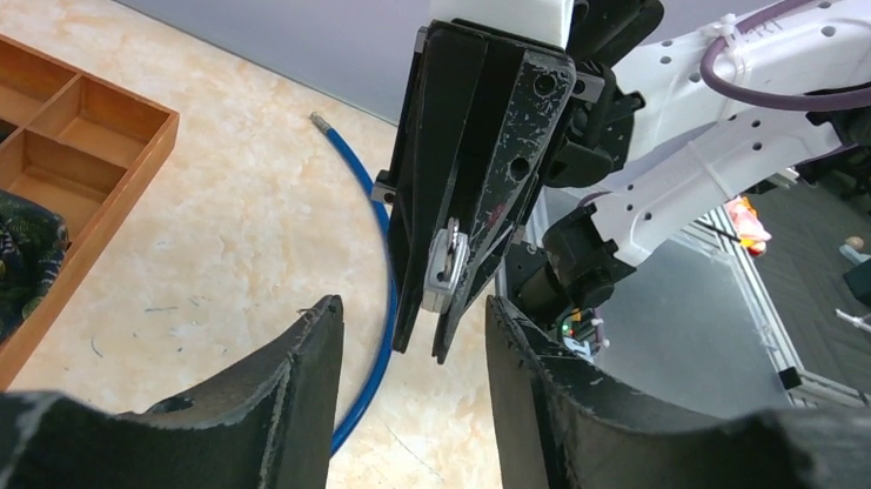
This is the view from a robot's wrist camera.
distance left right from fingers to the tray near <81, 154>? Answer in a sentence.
The TCP must translate sideways to align with the tray near <81, 154>, by 27.7 cm left.
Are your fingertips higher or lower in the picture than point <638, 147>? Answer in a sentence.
The fingertips are lower in the picture.
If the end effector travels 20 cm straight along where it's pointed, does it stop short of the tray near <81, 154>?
Yes.
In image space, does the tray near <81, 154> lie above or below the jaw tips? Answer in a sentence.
In the picture, the tray near <81, 154> is above the jaw tips.
